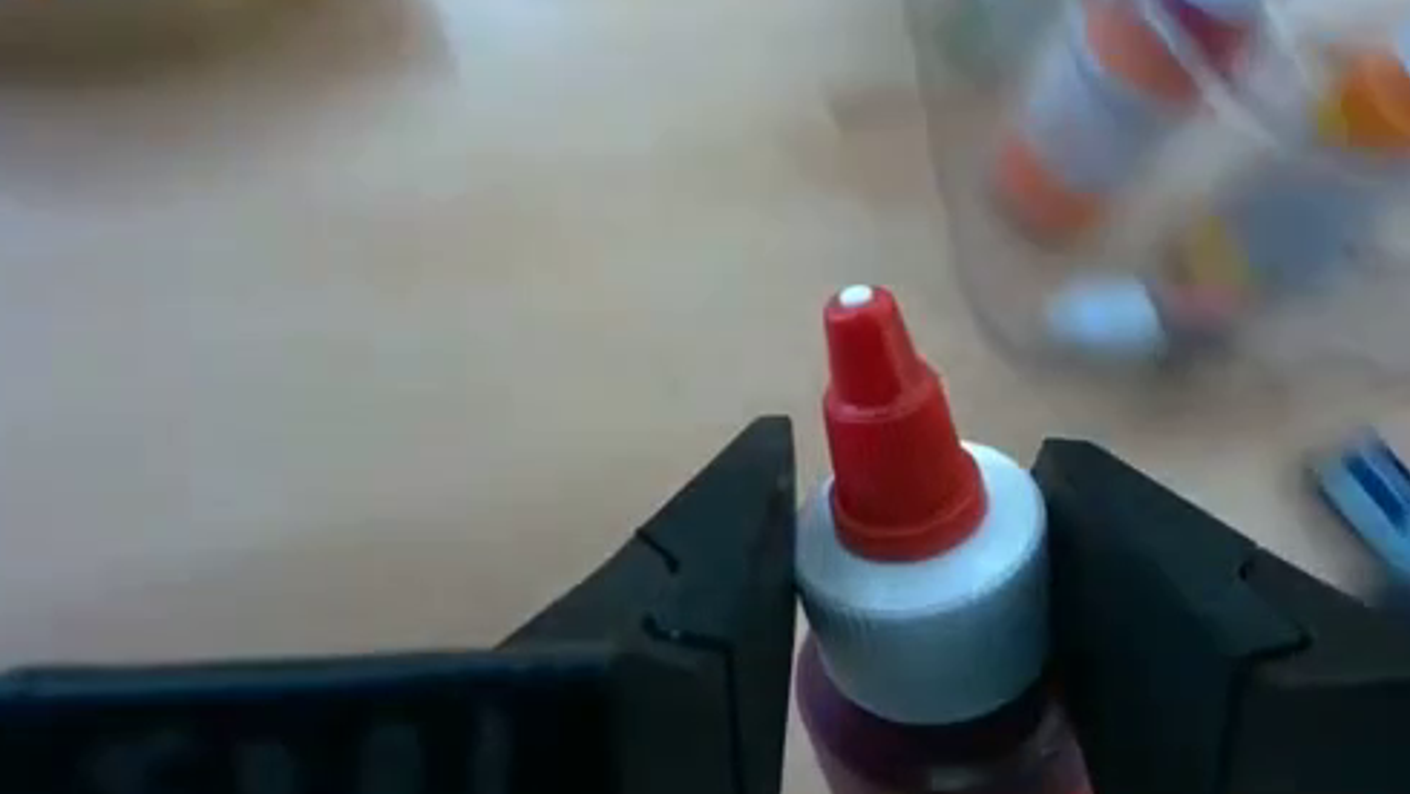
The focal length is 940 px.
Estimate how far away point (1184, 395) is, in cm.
25.2
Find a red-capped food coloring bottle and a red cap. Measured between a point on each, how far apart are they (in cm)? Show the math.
Red-capped food coloring bottle: at (939, 732), depth ≈ 9.3 cm
Red cap: at (907, 499), depth ≈ 8.9 cm
Gap in the image plane ≈ 2.5 cm
Depth gap = 9.3 - 8.9 = 0.4 cm
Total distance = √(gap in the image plane² + depth gap²) = √(2.5² + 0.4²) = 2.5 cm
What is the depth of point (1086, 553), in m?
0.088
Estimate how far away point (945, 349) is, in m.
0.238
